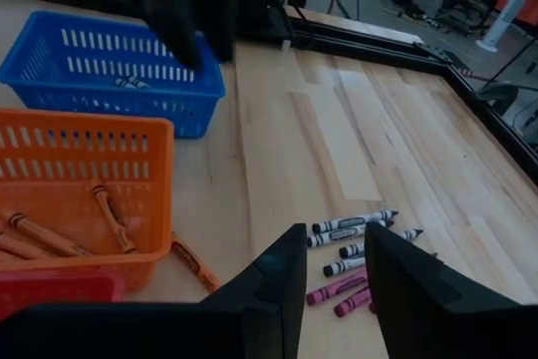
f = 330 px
in the photo, does the orange basket at (51,150) have to go down or up to get to the magenta crayon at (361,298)?
a: up b: down
b
If the gripper travels 8 in the way it's pointing, do its fingertips pass the point level with the orange basket at (51,150)?
a: Yes b: No
a
gripper needs to line up with the orange basket at (51,150). which way should it move sideways, left or right?
a: right b: left
b
